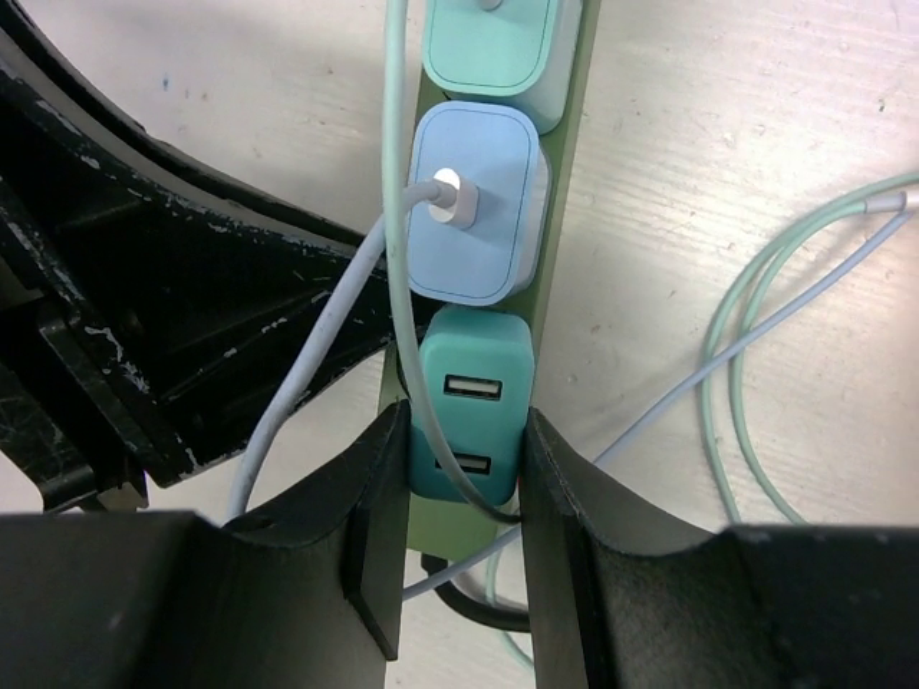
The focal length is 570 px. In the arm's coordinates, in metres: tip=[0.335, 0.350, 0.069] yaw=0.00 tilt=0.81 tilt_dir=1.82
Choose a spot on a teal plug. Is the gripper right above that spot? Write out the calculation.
Teal plug: at (471, 388)
Going straight down, the gripper lands at: (465, 421)
Gap right in the image ≈ 0.006 m
Gap up in the image ≈ 0.012 m
Image right, in the arm's axes = (cos(yaw), sin(yaw)) = (cos(0.00), sin(0.00)) = (1.000, 0.000)
Image up, in the arm's axes = (-sin(yaw), cos(yaw)) = (0.000, 1.000)
Move = gap right × image right + gap up × image up = 0.006 × (1.000, 0.000) + 0.012 × (0.000, 1.000) = (0.006, 0.012) m
New position = tip + move = (0.335, 0.350) + (0.006, 0.012) = (0.341, 0.362) m
Distance to move = √(0.006² + 0.012²) = 0.013 m
Lined up (within 0.02 m)? 0.013 < 0.02, so yes
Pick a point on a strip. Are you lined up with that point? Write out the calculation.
Strip: at (457, 528)
Going straight down, the gripper lands at: (465, 421)
Gap right in the image ≈ -0.009 m
Gap up in the image ≈ -0.039 m
Image right, in the arm's axes = (cos(yaw), sin(yaw)) = (cos(0.00), sin(0.00)) = (1.000, 0.000)
Image up, in the arm's axes = (-sin(yaw), cos(yaw)) = (0.000, 1.000)
Move = gap right × image right + gap up × image up = -0.009 × (1.000, 0.000) + (-0.039) × (0.000, 1.000) = (-0.009, -0.039) m
New position = tip + move = (0.335, 0.350) + (-0.009, -0.039) = (0.326, 0.311) m
Distance to move = √((-0.009)² + (-0.039)²) = 0.040 m
Lined up (within 0.02 m)? 0.040 ≥ 0.02, so no
